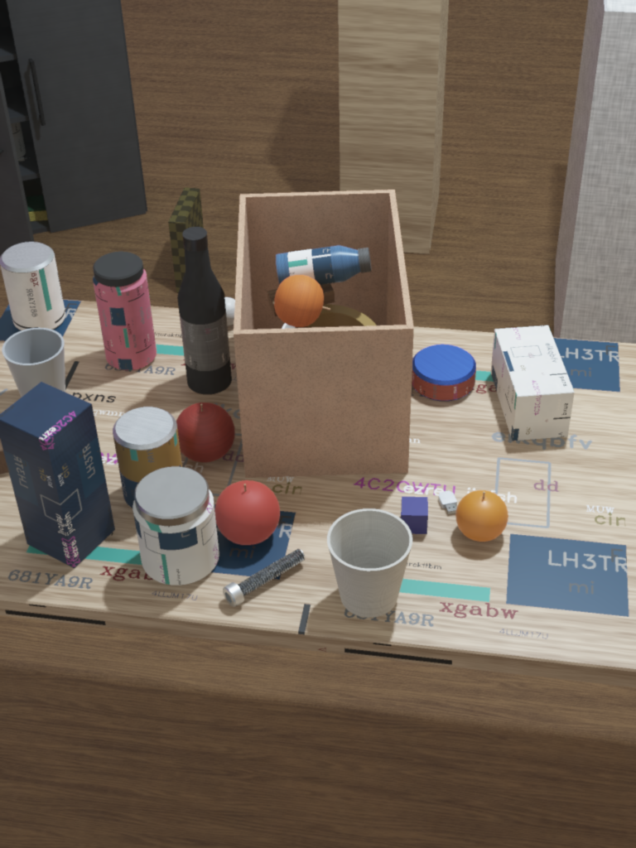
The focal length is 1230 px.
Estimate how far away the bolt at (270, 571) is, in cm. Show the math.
Actual size ≈ 10.2 cm
Edge pixels: (225, 599), (302, 552)
Size in pixels = sqrt((302 - 225)^2 + (599 - 552)^2) = 90 px
Distance from the camera = focal length * actual size / size in pixels = 1230 * 10.2 / 90 = 139.4 cm
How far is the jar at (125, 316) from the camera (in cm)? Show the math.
Actual size ≈ 16.1 cm
Edge pixels: (115, 251), (134, 369)
Size in pixels = sqrt((134 - 115)^2 + (369 - 251)^2) = 120 px
Distance from the camera = focal length * actual size / size in pixels = 1230 * 16.1 / 120 = 165.0 cm
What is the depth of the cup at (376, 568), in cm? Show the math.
Actual size ≈ 11.5 cm
Edge pixels: (362, 509), (387, 612)
Size in pixels = sqrt((387 - 362)^2 + (612 - 509)^2) = 106 px
Distance from the camera = focal length * actual size / size in pixels = 1230 * 11.5 / 106 = 133.4 cm
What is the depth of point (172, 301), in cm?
304.0
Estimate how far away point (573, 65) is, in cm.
398.1
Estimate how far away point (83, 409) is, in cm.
131.3
